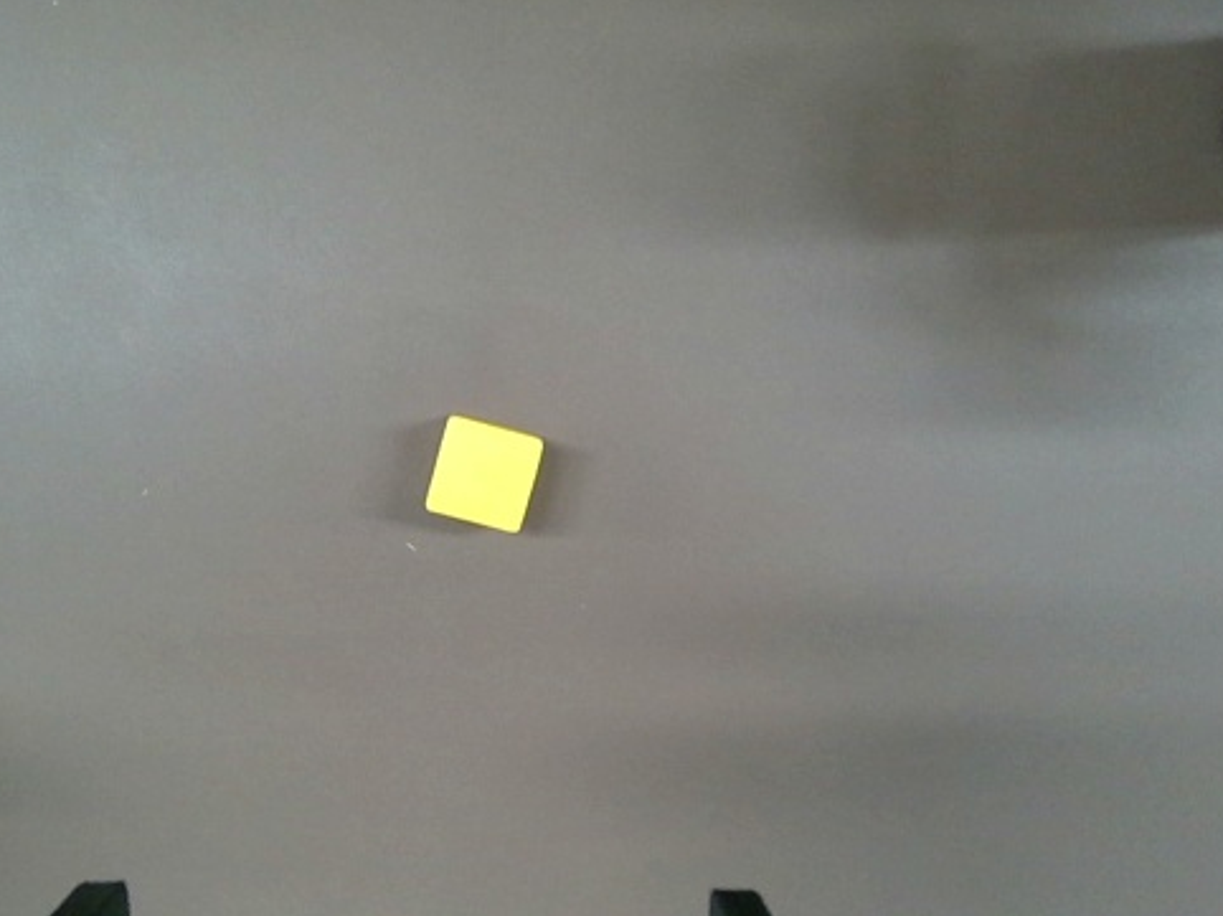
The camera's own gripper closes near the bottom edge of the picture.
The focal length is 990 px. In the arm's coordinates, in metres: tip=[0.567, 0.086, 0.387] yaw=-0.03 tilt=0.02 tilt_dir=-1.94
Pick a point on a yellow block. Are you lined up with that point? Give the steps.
Yellow block: at (488, 475)
Going straight down, the gripper lands at: (472, 569)
Gap right in the image ≈ 0.009 m
Gap up in the image ≈ 0.055 m
Image right, in the arm's axes = (cos(yaw), sin(yaw)) = (cos(-0.03), sin(-0.03)) = (1.000, -0.030)
Image up, in the arm's axes = (-sin(yaw), cos(yaw)) = (0.030, 1.000)
Move = gap right × image right + gap up × image up = 0.009 × (1.000, -0.030) + 0.055 × (0.030, 1.000) = (0.011, 0.055) m
New position = tip + move = (0.567, 0.086) + (0.011, 0.055) = (0.578, 0.141) m
Length of the move = √(0.011² + 0.055²) = 0.056 m
Lined up (within 0.02 m)? 0.056 ≥ 0.02, so no
